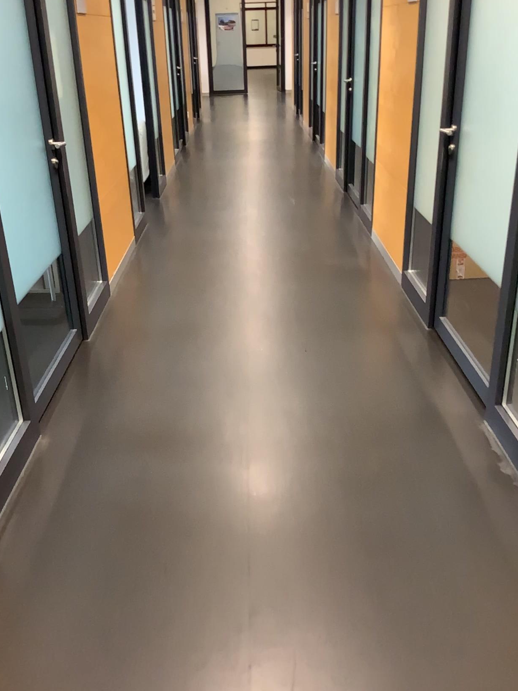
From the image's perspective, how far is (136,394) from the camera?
3.00 m

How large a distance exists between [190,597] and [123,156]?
351 centimetres

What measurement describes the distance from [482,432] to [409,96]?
2001 mm

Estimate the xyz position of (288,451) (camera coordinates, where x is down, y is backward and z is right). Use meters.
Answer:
(0.40, -2.58, 0.11)

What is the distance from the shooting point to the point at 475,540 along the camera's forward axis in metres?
2.12

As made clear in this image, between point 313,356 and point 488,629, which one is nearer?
point 488,629

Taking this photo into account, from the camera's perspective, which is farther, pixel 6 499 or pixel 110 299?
pixel 110 299

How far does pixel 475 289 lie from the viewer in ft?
13.1

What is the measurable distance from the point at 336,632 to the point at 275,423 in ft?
3.46

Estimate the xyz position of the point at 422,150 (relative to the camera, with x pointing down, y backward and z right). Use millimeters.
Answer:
(-1076, -3674, 898)

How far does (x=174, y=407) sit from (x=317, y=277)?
173 cm

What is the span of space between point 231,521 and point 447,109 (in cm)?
249

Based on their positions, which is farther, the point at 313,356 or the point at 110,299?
the point at 110,299

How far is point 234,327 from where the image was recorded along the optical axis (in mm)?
3632

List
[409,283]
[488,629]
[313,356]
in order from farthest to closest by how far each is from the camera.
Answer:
[409,283] > [313,356] > [488,629]

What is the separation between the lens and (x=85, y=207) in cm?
361

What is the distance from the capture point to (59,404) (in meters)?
2.95

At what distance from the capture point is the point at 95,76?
3.79m

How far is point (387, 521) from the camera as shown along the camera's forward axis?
2.21 m

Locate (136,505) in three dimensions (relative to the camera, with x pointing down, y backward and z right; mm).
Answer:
(542, -2308, -416)

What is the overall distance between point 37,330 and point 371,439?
1677 mm

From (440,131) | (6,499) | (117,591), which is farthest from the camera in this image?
(440,131)

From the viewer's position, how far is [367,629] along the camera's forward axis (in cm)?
182
